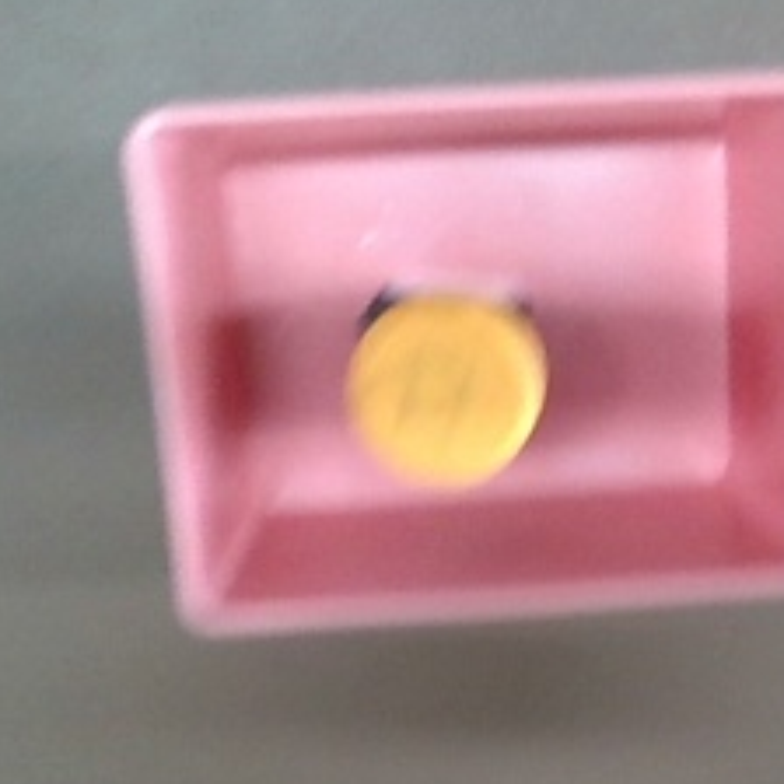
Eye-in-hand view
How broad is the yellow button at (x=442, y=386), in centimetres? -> 4.0 centimetres
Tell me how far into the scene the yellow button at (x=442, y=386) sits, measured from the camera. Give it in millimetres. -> 275 millimetres
